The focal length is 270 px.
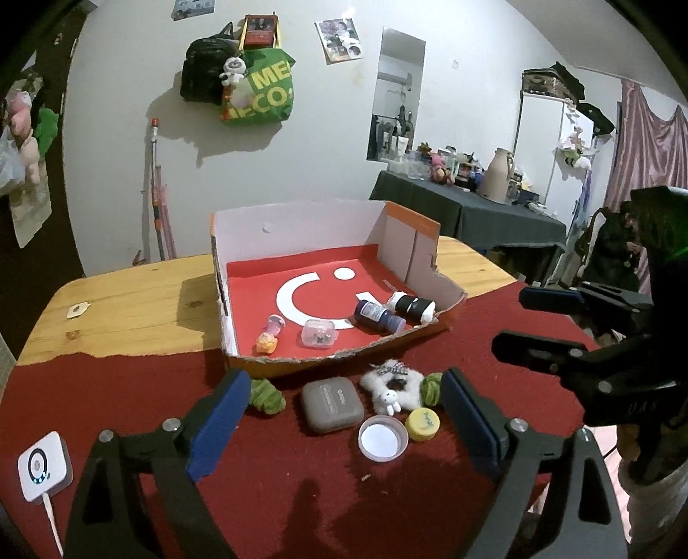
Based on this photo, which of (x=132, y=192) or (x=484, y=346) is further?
(x=132, y=192)

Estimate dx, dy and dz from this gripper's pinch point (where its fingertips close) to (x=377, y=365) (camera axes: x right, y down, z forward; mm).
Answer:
(33, 32, 125)

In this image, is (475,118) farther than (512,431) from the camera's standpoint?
Yes

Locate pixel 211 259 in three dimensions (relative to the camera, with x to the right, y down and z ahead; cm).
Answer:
(-24.3, -7.1, 43.6)

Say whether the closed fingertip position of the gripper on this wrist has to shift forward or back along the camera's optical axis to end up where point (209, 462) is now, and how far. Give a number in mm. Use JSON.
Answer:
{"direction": "back", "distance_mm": 66}

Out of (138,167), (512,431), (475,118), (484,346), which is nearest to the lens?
(512,431)

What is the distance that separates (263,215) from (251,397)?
0.26m

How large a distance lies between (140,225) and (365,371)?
4.702 feet

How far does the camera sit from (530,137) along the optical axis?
139.1 centimetres

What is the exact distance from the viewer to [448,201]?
3.123 feet

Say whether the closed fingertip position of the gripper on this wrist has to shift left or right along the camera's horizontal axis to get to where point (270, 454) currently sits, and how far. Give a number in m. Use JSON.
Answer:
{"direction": "left", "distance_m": 0.059}

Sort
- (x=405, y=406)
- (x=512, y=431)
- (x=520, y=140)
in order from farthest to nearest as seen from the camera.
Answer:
(x=520, y=140)
(x=405, y=406)
(x=512, y=431)

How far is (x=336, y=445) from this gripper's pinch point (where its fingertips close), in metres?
0.11

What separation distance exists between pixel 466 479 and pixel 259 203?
140.0 cm

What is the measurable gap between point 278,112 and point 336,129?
14.28 inches

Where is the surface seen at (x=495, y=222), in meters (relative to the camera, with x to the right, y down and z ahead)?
(0.671, -0.341, 1.001)

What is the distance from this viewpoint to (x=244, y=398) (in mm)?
100

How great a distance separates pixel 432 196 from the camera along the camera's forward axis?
3.391ft

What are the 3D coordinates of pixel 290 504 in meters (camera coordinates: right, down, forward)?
(-0.040, 0.149, 0.146)

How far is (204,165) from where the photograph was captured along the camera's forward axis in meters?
1.04

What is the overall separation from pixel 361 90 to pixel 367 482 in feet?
5.07

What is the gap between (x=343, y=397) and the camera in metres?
0.21

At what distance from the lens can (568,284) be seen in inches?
83.12

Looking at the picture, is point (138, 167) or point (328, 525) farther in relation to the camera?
point (138, 167)

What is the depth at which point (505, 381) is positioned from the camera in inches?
10.11

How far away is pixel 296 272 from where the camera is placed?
40.7cm

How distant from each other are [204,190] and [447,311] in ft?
4.27
